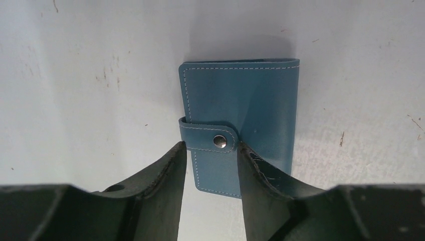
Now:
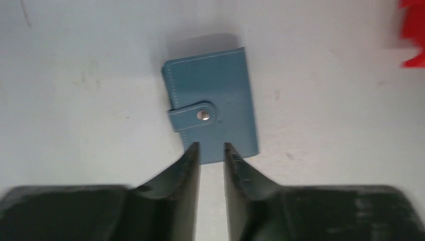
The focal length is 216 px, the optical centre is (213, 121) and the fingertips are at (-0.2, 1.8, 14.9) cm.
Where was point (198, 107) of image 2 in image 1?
[216, 130]
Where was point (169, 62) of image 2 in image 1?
[185, 65]
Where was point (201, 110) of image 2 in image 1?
[219, 135]
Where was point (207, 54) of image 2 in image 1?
[238, 64]
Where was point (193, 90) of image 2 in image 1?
[212, 105]
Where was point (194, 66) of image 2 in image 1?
[217, 77]
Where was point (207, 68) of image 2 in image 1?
[235, 82]
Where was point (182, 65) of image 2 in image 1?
[202, 73]
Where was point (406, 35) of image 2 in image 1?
out of view
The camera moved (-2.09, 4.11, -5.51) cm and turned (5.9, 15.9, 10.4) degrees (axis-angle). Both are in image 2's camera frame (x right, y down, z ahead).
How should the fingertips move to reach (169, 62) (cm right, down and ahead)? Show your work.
In image 1: (185, 65)
Lens distortion: small
Corrected for the turn = (185, 65) rotated by (-5.9, -15.9, -10.4) degrees = (113, 97)
Disparity in x = 113 - 169 = -56 px
Pixels from centre = 113 - 213 = -100 px
Depth = (focal length * move right - pixels from centre * move ahead) / disparity = (216 * (-2.09) - (-100) * (-5.51)) / (-56) = (-451.44 - 551) / (-56) = -1002.44 / (-56) = 17.9 cm
Right of the camera = (x - centre x) * depth / focal length = (169 - 213) * 17.9 / 216 = -3.6 cm
Down from the camera = (y - centre y) * depth / focal length = (62 - 121) * 17.9 / 216 = -4.9 cm
Offset = (right, down, depth) - fingertips = (-3.6, -4.9, 17.9) - (-0.2, 1.8, 14.9) = (-3.4, -6.7, 3.0) cm
Is that point where the fingertips would close? no
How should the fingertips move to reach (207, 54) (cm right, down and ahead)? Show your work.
In image 1: (238, 64)
Lens distortion: small
Corrected for the turn = (238, 64) rotated by (-5.9, -15.9, -10.4) degrees = (169, 89)
Disparity in x = 169 - 207 = -38 px
Pixels from centre = 169 - 213 = -44 px
Depth = (focal length * move right - pixels from centre * move ahead) / disparity = (216 * (-2.09) - (-44) * (-5.51)) / (-38) = (-451.44 - 242.44) / (-38) = -693.88 / (-38) = 18.3 cm
Right of the camera = (x - centre x) * depth / focal length = (207 - 213) * 18.3 / 216 = -0.5 cm
Down from the camera = (y - centre y) * depth / focal length = (54 - 121) * 18.3 / 216 = -5.7 cm
Offset = (right, down, depth) - fingertips = (-0.5, -5.7, 18.3) - (-0.2, 1.8, 14.9) = (-0.3, -7.5, 3.4) cm
Is that point where the fingertips would close? no
